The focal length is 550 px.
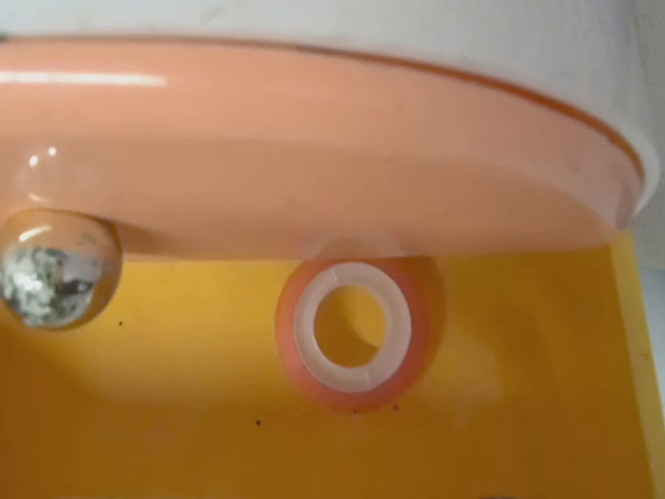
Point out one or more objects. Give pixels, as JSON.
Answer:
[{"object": "pink tape ring", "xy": [356, 330]}]

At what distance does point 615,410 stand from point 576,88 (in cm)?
8.3

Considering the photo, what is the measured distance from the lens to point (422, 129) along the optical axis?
64 mm

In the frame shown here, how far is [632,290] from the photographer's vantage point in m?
0.130

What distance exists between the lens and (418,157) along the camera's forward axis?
6.7 cm

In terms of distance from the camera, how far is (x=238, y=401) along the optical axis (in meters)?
0.214

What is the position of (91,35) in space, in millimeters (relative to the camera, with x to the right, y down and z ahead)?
(-24, -20, 51)

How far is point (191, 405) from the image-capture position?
0.702 feet

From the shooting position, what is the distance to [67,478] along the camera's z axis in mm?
212

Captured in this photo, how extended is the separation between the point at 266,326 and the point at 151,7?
0.563ft

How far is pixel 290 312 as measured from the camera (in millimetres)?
197

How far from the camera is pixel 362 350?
20.5 cm

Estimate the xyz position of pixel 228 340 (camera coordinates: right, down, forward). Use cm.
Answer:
(-4.2, 3.3, 21.7)
